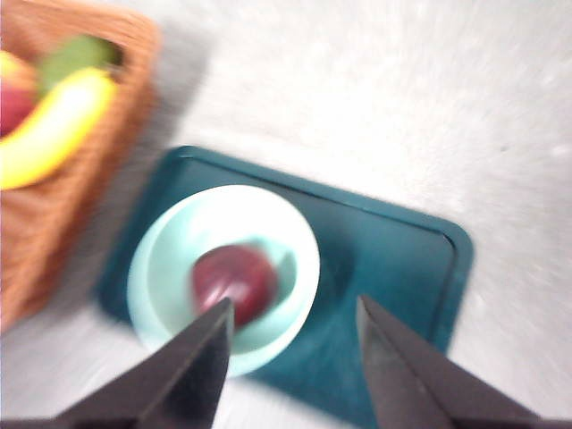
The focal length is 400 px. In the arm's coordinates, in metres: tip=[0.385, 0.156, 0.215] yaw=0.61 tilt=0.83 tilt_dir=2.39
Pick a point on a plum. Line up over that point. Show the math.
Plum: at (234, 281)
Spot straight below the gripper: (347, 362)
Offset right in the image ≈ -0.063 m
Offset up in the image ≈ 0.043 m
Image right, in the arm's axes = (cos(yaw), sin(yaw)) = (cos(0.61), sin(0.61)) = (0.820, 0.573)
Image up, in the arm's axes = (-sin(yaw), cos(yaw)) = (-0.573, 0.820)
Move = offset right × image right + offset up × image up = -0.063 × (0.820, 0.573) + 0.043 × (-0.573, 0.820) = (-0.076, -0.001) m
Target = tip + move = (0.385, 0.156) + (-0.076, -0.001) = (0.309, 0.155) m
Length of the move = √((-0.076)² + (-0.001)²) = 0.076 m
Lined up before moving (within 0.02 m)? 0.076 ≥ 0.02, so no
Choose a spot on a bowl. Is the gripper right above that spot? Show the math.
Bowl: at (161, 268)
Spot straight below the gripper: (347, 362)
Offset right in the image ≈ -0.121 m
Offset up in the image ≈ 0.058 m
Image right, in the arm's axes = (cos(yaw), sin(yaw)) = (cos(0.61), sin(0.61)) = (0.820, 0.573)
Image up, in the arm's axes = (-sin(yaw), cos(yaw)) = (-0.573, 0.820)
Move = offset right × image right + offset up × image up = -0.121 × (0.820, 0.573) + 0.058 × (-0.573, 0.820) = (-0.132, -0.022) m
Target = tip + move = (0.385, 0.156) + (-0.132, -0.022) = (0.253, 0.134) m
Length of the move = √((-0.132)² + (-0.022)²) = 0.134 m
Lined up (within 0.02 m)? 0.134 ≥ 0.02, so no
